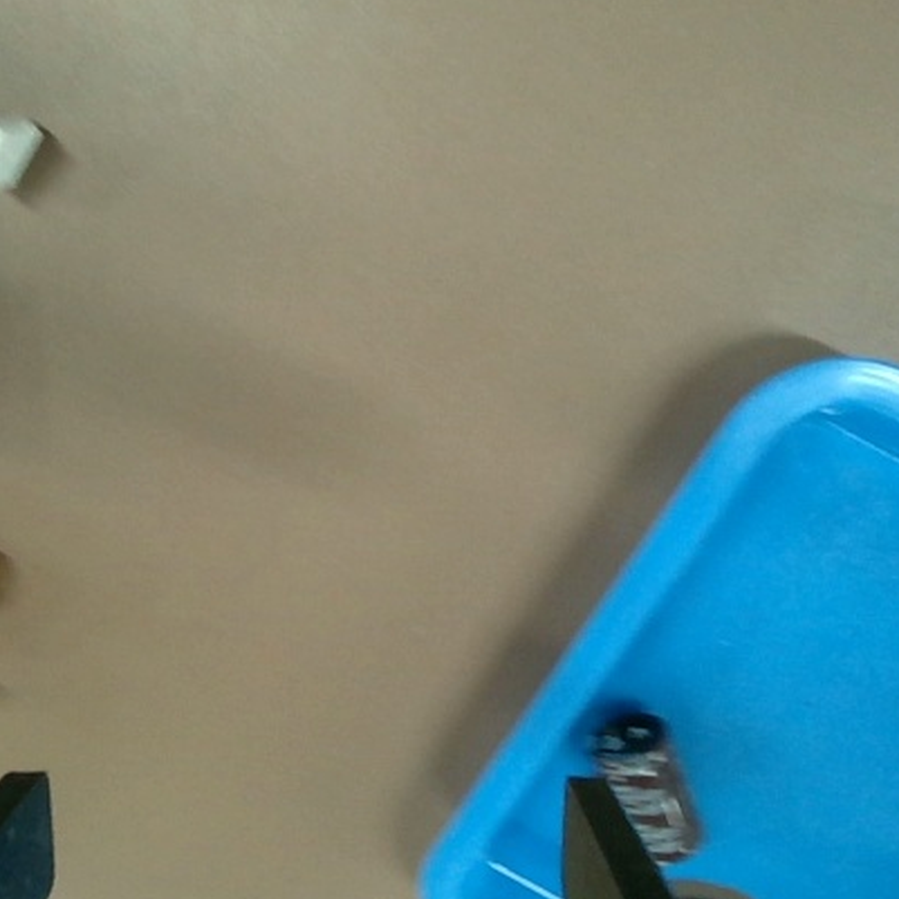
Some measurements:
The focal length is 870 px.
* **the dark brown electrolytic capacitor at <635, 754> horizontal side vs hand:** right
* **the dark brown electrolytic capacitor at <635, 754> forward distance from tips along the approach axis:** 138 mm
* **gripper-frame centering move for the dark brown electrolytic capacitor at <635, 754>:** right by 107 mm and down by 42 mm
